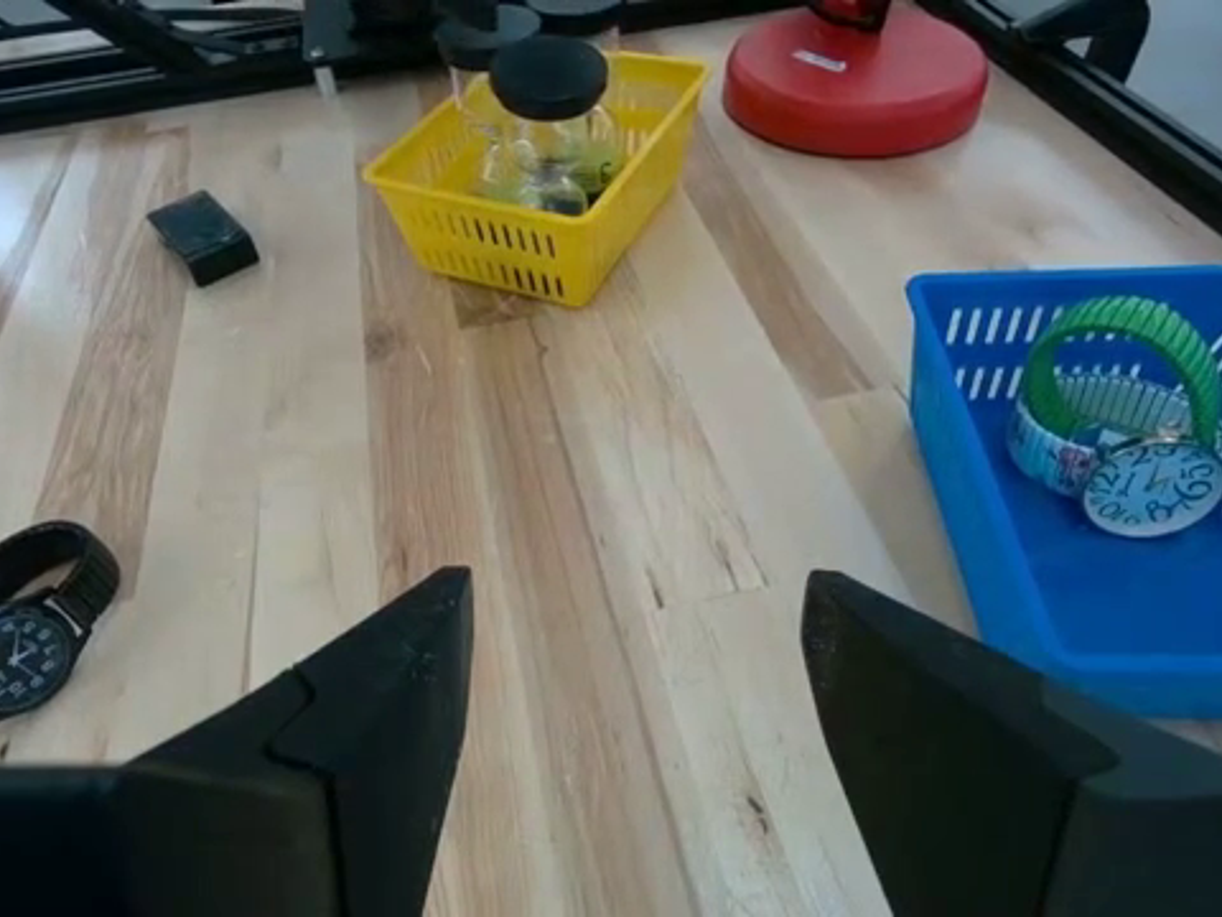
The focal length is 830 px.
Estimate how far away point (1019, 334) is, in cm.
29.8
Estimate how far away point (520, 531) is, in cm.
30.0
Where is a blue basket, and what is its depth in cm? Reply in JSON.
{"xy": [1207, 622], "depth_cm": 25.4}
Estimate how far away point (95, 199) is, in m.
0.481
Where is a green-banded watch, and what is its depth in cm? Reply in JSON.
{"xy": [1116, 436], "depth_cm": 27.6}
